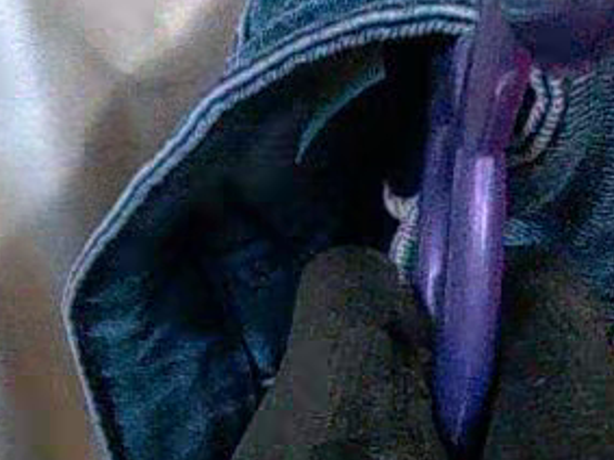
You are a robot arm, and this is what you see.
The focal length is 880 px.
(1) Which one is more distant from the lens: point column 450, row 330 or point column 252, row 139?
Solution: Point column 252, row 139
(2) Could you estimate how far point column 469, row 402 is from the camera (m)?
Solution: 0.071 metres
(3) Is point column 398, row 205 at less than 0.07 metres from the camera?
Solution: No
